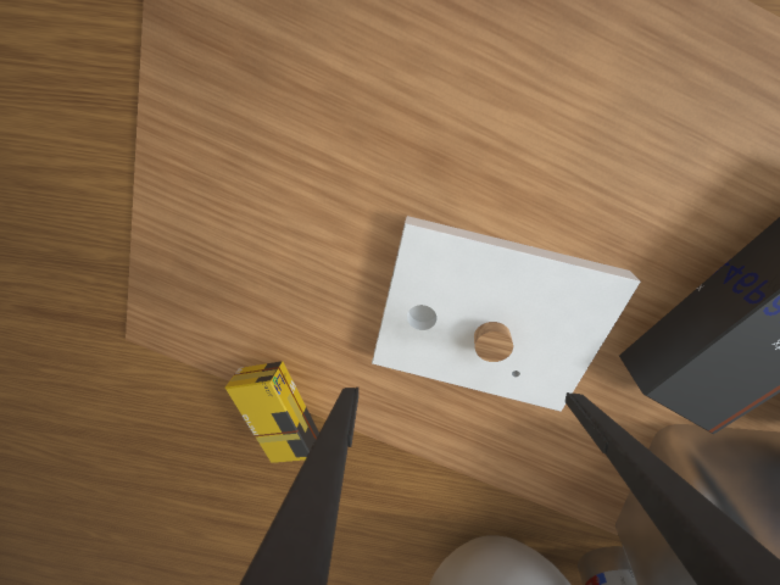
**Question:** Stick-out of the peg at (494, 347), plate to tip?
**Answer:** 0.8 centimetres.

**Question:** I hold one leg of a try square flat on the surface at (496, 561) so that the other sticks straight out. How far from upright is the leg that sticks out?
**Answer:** 69°.

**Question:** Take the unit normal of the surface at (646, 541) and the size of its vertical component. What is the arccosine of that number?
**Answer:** 90°.

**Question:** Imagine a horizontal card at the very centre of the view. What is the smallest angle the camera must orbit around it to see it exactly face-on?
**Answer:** 30°.

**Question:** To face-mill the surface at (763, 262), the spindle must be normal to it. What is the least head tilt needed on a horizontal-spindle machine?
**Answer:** 0°.

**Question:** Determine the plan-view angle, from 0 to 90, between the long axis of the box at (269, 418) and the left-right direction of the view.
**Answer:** 74°.

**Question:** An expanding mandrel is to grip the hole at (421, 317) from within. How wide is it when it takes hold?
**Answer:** 1.4 centimetres.

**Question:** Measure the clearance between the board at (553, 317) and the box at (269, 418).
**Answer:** 5.6 centimetres.

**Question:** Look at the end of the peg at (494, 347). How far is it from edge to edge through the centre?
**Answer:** 1.7 centimetres.

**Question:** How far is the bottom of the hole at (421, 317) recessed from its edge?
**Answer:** 0.8 centimetres.

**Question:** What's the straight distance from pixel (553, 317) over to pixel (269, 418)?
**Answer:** 16.4 centimetres.

